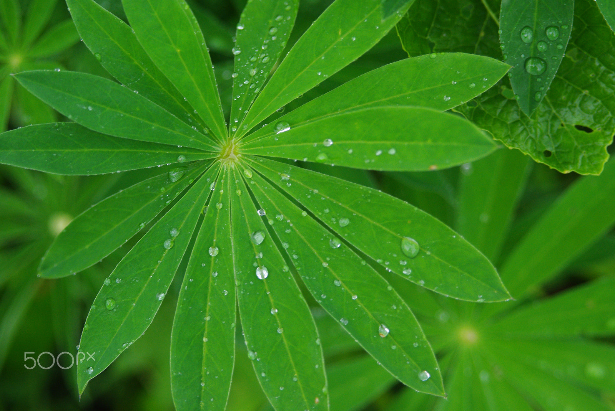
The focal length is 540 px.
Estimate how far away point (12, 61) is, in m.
0.20
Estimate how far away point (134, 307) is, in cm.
14.5
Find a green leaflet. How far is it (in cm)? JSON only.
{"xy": [401, 88], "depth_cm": 14.1}
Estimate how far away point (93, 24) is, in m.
0.15
